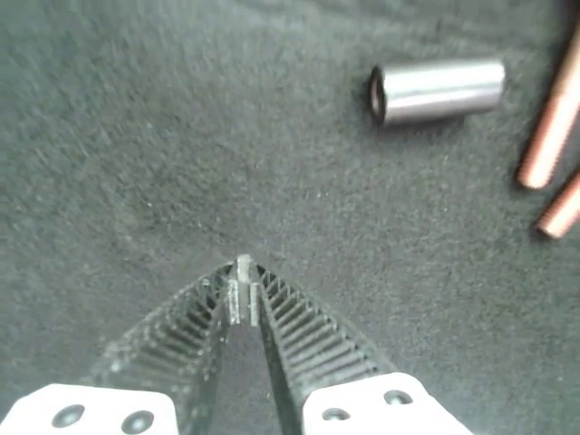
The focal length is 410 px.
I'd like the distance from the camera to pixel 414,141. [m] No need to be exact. 0.13
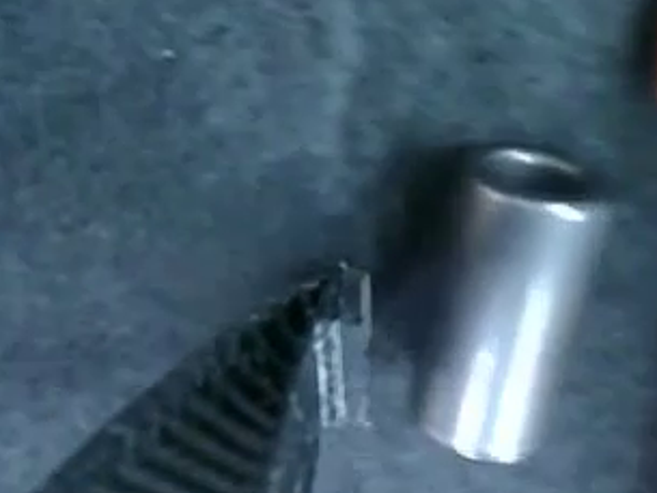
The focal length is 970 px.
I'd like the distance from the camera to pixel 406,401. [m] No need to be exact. 0.14
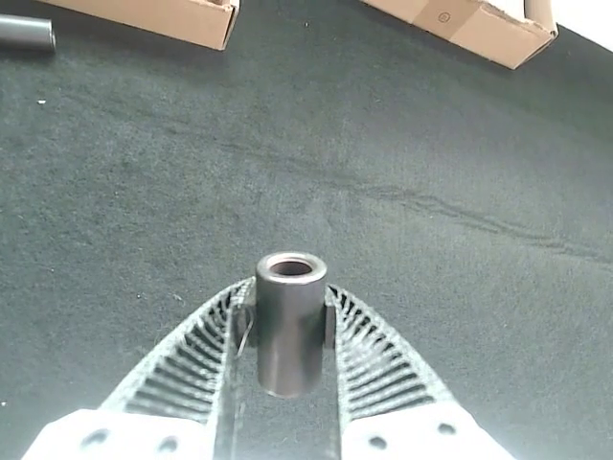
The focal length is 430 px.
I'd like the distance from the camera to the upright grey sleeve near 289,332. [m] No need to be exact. 0.12
